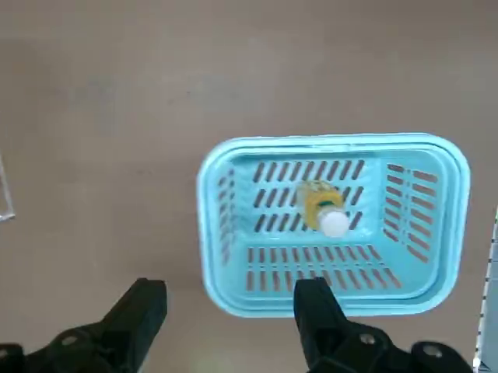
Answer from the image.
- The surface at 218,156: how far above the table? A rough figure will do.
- roughly 180 millimeters
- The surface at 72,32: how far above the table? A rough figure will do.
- roughly 0 millimeters
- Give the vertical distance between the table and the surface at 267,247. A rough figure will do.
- roughly 26 millimeters
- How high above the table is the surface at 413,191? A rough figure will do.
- roughly 103 millimeters
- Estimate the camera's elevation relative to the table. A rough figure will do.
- roughly 531 millimeters
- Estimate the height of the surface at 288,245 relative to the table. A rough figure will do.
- roughly 18 millimeters
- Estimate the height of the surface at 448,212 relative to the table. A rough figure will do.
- roughly 170 millimeters
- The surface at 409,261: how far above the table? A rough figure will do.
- roughly 114 millimeters
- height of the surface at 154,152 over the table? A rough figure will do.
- roughly 0 millimeters
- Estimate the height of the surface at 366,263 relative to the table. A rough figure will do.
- roughly 81 millimeters
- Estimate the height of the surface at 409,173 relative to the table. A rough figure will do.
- roughly 89 millimeters
